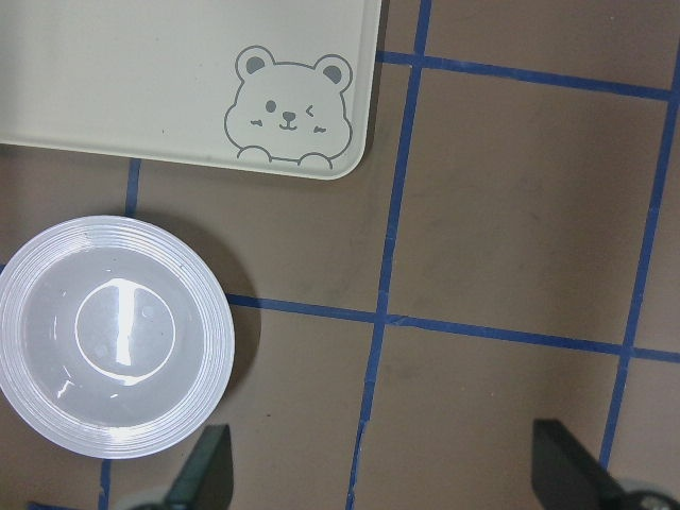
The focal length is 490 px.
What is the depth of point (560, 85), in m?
0.444
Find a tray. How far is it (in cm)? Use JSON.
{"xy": [244, 84], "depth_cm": 44.3}
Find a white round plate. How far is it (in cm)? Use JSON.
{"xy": [117, 328], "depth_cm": 46.1}
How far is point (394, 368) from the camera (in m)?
0.474
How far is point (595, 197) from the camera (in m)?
0.456
